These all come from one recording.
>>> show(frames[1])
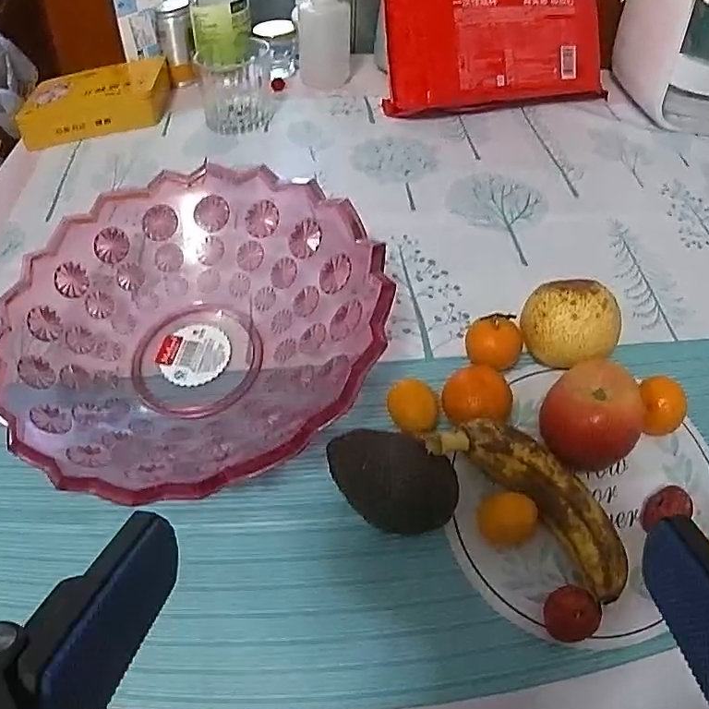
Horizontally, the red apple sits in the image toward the right.
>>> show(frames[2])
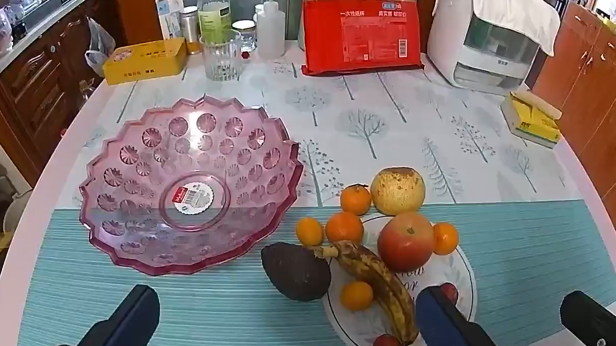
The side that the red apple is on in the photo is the right.
